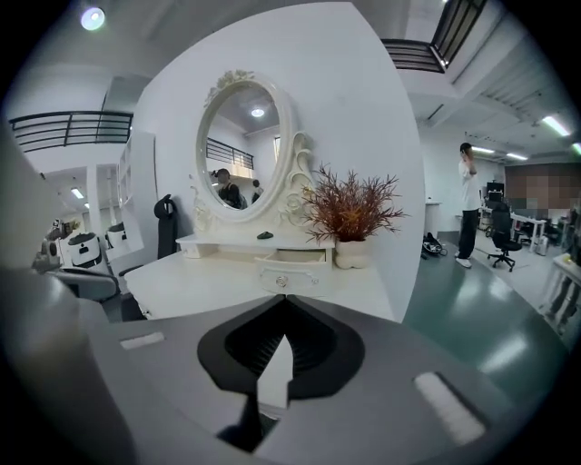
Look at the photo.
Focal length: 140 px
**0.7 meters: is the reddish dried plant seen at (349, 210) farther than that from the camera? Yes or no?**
no

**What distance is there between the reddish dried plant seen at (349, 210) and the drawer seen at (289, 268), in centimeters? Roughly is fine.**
20

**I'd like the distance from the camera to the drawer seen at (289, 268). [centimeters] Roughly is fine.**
28

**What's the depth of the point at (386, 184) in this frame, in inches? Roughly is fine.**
13

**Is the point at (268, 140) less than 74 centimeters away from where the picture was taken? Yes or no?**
yes

